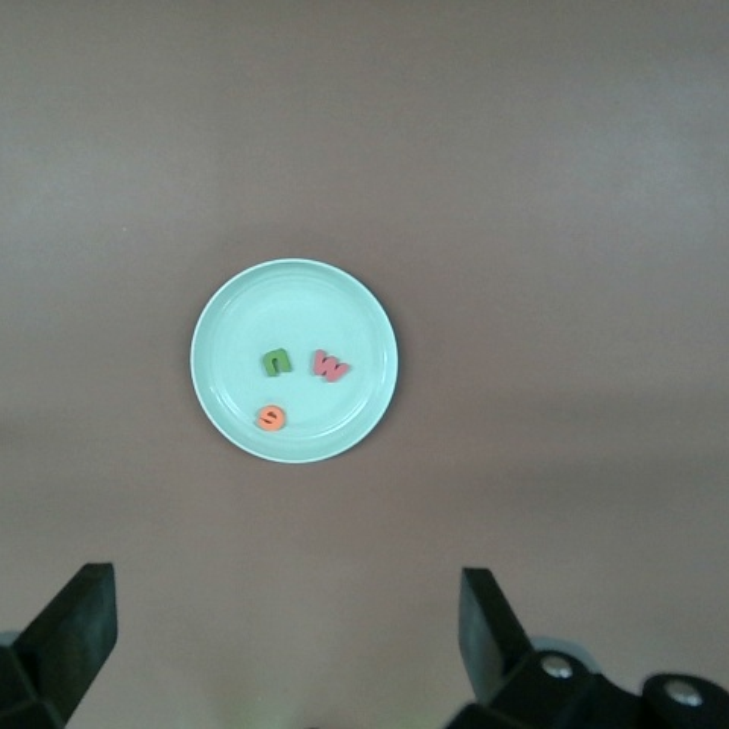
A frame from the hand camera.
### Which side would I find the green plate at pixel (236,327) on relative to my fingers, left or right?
left

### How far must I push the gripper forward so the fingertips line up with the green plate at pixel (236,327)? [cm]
42.4

